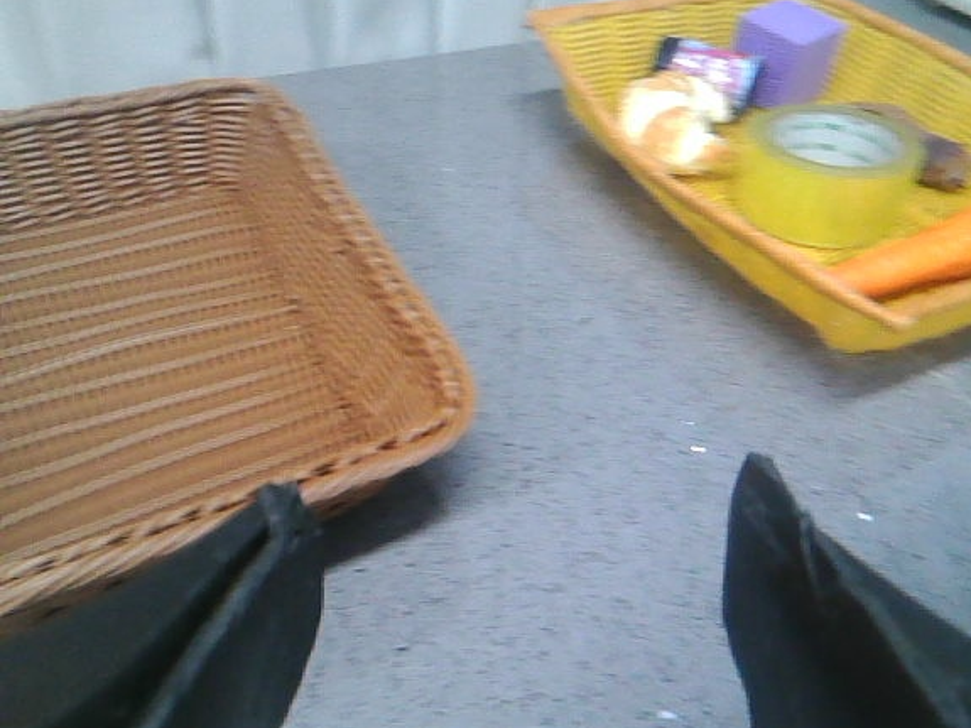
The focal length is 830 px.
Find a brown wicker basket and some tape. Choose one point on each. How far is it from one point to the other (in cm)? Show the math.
Brown wicker basket: pixel (215, 333), depth ≈ 42.8 cm
Tape: pixel (828, 173), depth ≈ 50.1 cm
Difference across the image ≈ 35.4 cm
Depth difference = 50.1 − 42.8 = 7.3 cm
Straight-line distance = √(difference across the image² + depth difference²) = √(35.4² + 7.3²) = 36.1 cm
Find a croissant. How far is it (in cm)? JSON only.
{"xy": [669, 110], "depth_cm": 56.4}
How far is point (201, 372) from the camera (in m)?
0.405
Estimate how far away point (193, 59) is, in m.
0.653
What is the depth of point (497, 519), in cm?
36.6
